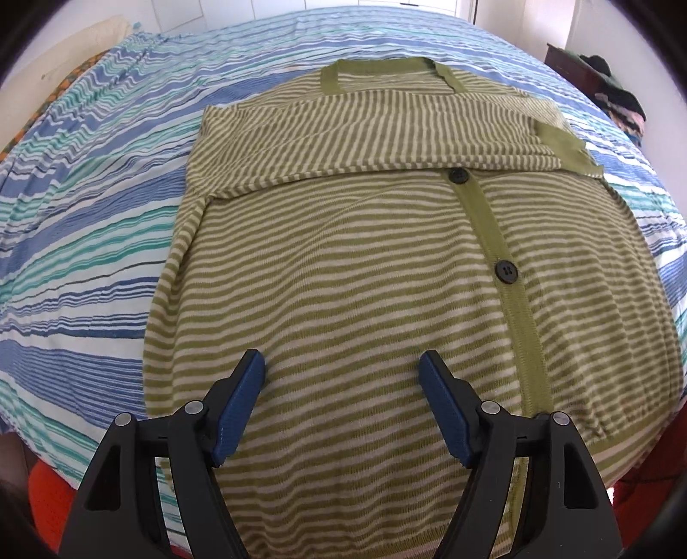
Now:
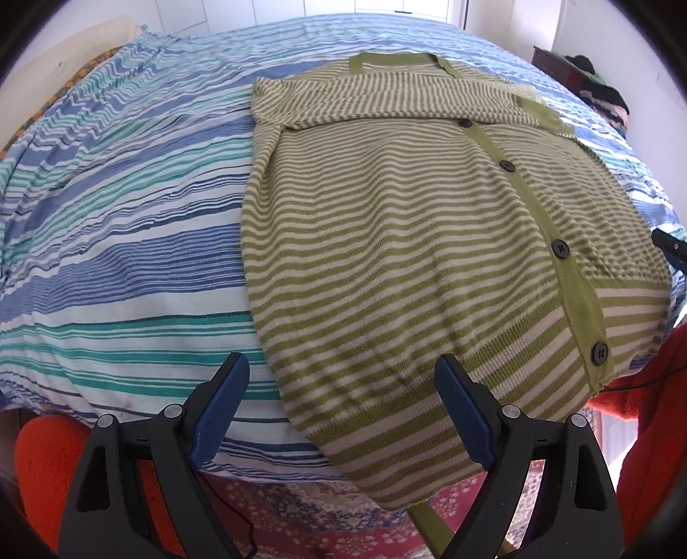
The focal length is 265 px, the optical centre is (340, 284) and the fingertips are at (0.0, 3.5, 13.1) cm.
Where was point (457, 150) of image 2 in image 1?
[435, 240]
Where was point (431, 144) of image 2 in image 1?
[396, 231]
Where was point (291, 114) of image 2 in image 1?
[226, 171]
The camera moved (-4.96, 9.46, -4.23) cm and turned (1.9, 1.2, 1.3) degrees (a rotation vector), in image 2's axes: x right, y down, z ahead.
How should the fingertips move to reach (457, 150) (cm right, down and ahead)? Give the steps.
In image 1: (435, 240)
Lens distortion: too large to triangulate
Depth ≈ 19.0 cm
Right of the camera ≈ 10.0 cm
Down from the camera ≈ -11.5 cm
From the fingertips = (right, down, depth) − fingertips = (10.0, -11.5, 19.0) − (0.0, 3.5, 13.1) = (10.0, -15.0, 5.9) cm
Would the fingertips close on that exact spot? no
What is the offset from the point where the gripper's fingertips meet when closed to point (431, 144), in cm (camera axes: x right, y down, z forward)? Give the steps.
In image 1: (396, 231)
Lens distortion: too large to triangulate
Depth ≈ 19.5 cm
Right of the camera ≈ 7.8 cm
Down from the camera ≈ -12.0 cm
From the fingertips = (right, down, depth) − fingertips = (7.8, -12.0, 19.5) − (0.0, 3.5, 13.1) = (7.8, -15.5, 6.4) cm
Would the fingertips close on that exact spot? no
